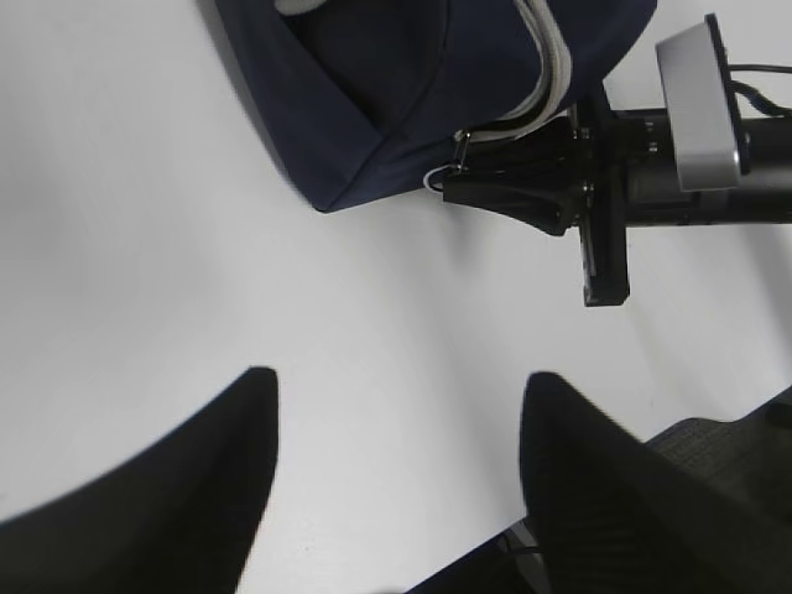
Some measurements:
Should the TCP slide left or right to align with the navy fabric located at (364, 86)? Left.
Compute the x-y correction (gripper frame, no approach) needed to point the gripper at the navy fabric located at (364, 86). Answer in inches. 0.7 inches left / 2.1 inches up.
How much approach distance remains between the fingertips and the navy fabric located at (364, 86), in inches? Approximately 7.4 inches.
